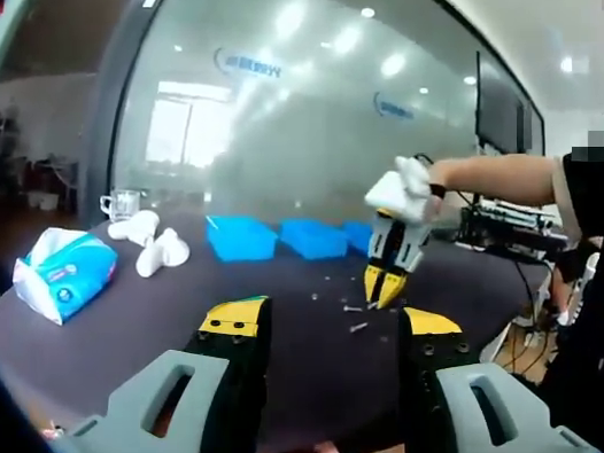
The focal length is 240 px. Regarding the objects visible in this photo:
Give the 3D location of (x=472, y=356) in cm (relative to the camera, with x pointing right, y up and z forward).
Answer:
(5.5, -4.6, 5.9)

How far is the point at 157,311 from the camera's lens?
0.798ft

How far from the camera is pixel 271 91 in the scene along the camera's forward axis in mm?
726

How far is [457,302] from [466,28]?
1.952 meters

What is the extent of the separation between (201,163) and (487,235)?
107.0 centimetres

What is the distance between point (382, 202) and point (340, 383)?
0.681 ft

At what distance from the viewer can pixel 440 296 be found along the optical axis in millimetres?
357

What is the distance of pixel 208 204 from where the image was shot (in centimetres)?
74.6

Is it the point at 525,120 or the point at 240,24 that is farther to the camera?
the point at 525,120

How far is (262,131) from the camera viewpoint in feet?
2.467

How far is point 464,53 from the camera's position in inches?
41.07

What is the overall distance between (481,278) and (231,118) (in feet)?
2.740

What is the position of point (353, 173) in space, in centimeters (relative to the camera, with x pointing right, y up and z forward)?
(19.7, 20.4, 91.5)

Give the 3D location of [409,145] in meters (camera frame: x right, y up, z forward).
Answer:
(0.490, 0.370, 0.996)

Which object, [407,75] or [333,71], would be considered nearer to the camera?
[333,71]

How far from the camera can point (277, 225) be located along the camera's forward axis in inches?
33.33

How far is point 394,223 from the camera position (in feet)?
1.088

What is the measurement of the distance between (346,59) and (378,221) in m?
0.787

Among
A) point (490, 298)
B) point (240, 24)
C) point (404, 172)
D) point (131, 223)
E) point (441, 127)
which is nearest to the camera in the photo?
point (404, 172)

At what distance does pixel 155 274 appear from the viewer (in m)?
0.331

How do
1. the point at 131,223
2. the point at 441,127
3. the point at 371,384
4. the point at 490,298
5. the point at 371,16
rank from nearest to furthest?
the point at 371,384, the point at 490,298, the point at 131,223, the point at 371,16, the point at 441,127

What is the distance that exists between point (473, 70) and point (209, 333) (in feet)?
6.317

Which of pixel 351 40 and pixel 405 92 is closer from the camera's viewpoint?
pixel 351 40
